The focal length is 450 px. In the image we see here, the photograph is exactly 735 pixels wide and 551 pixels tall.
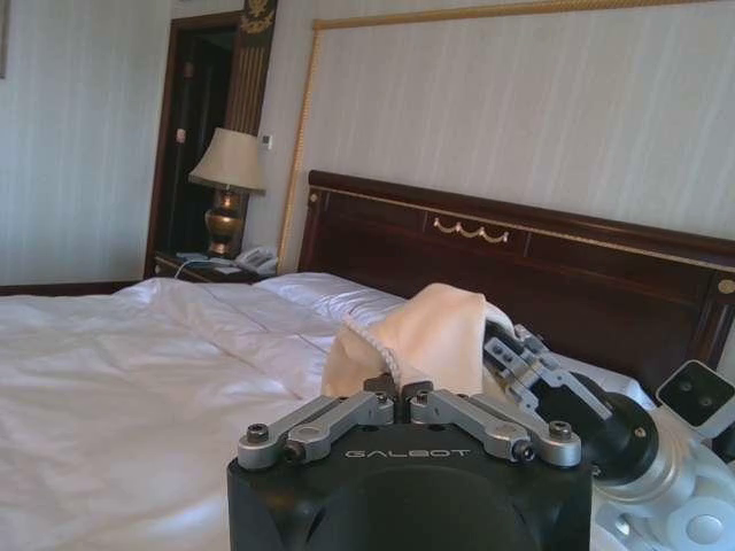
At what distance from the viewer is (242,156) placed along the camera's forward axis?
250.0cm

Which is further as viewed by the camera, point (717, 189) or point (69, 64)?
point (69, 64)

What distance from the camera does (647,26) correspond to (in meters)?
1.598

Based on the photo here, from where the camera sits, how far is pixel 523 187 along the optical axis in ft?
6.110

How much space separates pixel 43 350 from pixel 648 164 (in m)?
1.949

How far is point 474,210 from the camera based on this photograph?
6.309 ft

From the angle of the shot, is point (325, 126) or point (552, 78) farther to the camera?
point (325, 126)

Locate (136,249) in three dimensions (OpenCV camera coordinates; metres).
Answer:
(-1.872, -0.252, 3.602)

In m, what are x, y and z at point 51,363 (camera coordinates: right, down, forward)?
(-0.731, 0.189, 1.027)

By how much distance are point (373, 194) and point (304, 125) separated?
69.8cm

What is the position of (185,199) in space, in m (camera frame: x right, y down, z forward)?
(-1.441, -0.641, 3.523)

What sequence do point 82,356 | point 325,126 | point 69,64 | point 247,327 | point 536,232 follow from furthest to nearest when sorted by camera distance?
point 69,64
point 325,126
point 536,232
point 247,327
point 82,356

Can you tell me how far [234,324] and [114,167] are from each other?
8.552 ft

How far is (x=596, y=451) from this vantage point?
31.0 centimetres

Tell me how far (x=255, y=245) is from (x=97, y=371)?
186.2 centimetres

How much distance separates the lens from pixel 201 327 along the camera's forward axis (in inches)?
55.51

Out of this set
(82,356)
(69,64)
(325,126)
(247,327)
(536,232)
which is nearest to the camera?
(82,356)

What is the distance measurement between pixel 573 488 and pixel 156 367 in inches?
46.31

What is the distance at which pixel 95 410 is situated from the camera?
87.8 centimetres

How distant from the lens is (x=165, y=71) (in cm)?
340.8

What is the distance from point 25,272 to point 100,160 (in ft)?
3.036

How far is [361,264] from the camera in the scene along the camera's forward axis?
7.527 feet
